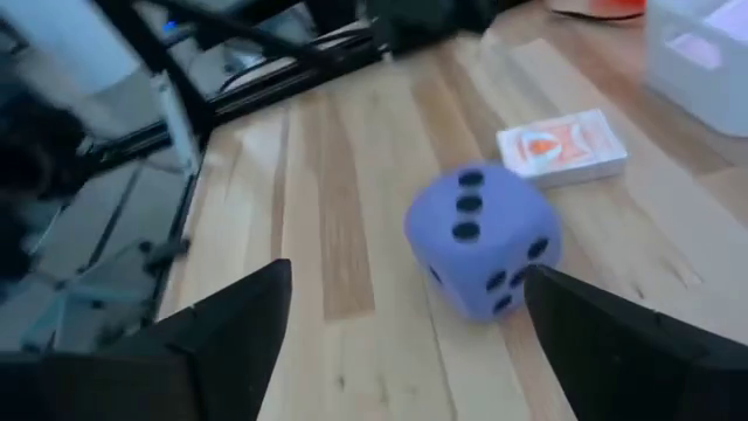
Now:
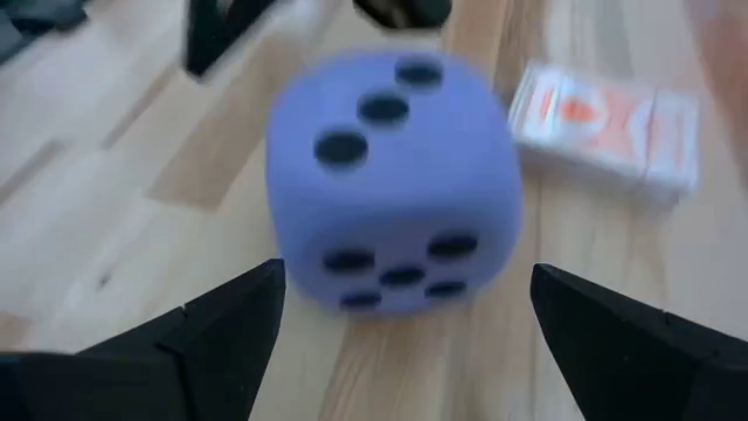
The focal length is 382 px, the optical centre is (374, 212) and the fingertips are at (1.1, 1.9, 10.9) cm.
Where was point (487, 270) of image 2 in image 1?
[558, 251]
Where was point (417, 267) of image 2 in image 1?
[525, 267]
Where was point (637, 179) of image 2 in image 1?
[596, 166]
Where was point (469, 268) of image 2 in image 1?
[547, 255]
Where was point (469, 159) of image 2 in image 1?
[527, 208]
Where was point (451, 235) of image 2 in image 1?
[536, 243]
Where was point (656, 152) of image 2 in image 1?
[596, 147]
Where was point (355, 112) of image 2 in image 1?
[458, 211]
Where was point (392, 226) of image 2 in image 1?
[509, 253]
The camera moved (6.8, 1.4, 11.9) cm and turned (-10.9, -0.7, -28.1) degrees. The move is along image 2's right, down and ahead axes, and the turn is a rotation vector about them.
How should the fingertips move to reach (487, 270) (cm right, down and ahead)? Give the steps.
Match in image 1: (558, 251)
Lens distortion: small
Without the rotation = (558, 251) rotated by (10.9, 0.7, 28.1) degrees = (537, 263)
Disparity in x = 537 − 487 = 50 px
Pixels from centre = 537 − 374 = 163 px
Depth = (focal length × move right − pixels from centre × move ahead) / disparity = (382 × 6.8 − 163 × 11.9) / 50 = (2597.6 − 1939.7) / 50 = 657.9 / 50 = 13.2 cm
Right of the camera = (x − centre x) × depth / focal length = (487 − 374) × 13.2 / 382 = 3.9 cm
Down from the camera = (y − centre y) × depth / focal length = (270 − 212) × 13.2 / 382 = 2.0 cm
Offset = (right, down, depth) − fingertips = (3.9, 2.0, 13.2) − (1.1, 1.9, 10.9) = (2.8, 0.1, 2.3) cm
Would closing now pinch that exact spot? no
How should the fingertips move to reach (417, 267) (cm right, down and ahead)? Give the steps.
Match in image 1: (525, 267)
Lens distortion: small
Without the rotation = (525, 267) rotated by (10.9, 0.7, 28.1) degrees = (501, 261)
Disparity in x = 501 − 417 = 84 px
Pixels from centre = 501 − 374 = 127 px
Depth = (focal length × move right − pixels from centre × move ahead) / disparity = (382 × 6.8 − 127 × 11.9) / 84 = (2597.6 − 1511.3) / 84 = 1086.3 / 84 = 12.9 cm
Right of the camera = (x − centre x) × depth / focal length = (417 − 374) × 12.9 / 382 = 1.5 cm
Down from the camera = (y − centre y) × depth / focal length = (267 − 212) × 12.9 / 382 = 1.9 cm
Offset = (right, down, depth) − fingertips = (1.5, 1.9, 12.9) − (1.1, 1.9, 10.9) = (0.4, 0.0, 2.0) cm
Would closing now pinch that exact spot? no
